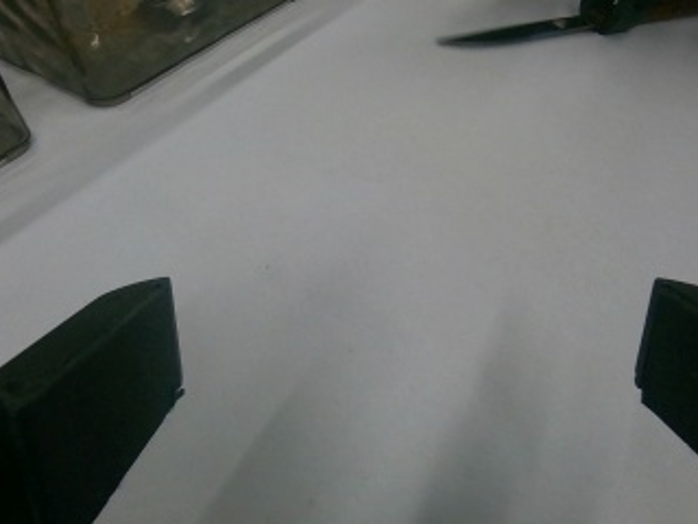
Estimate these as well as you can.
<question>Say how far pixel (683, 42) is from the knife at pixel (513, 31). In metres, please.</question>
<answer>approximately 0.117 metres</answer>
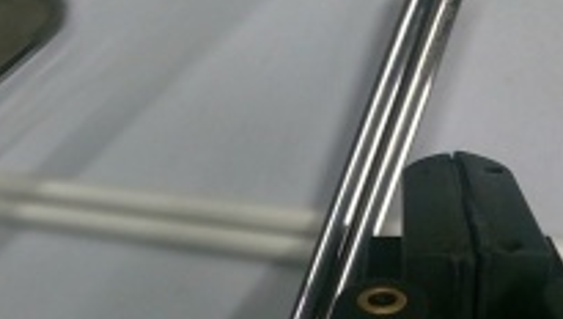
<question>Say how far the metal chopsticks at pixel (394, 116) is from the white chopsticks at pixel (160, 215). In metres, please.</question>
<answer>approximately 0.059 metres</answer>
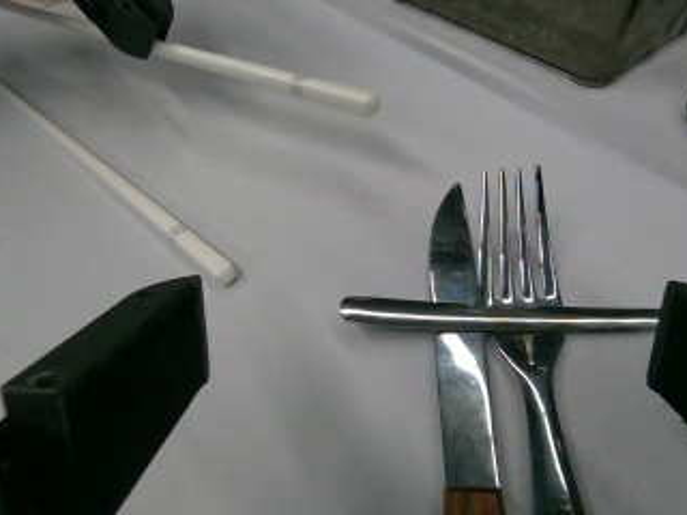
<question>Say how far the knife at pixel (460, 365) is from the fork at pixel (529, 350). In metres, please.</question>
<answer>approximately 0.020 metres</answer>
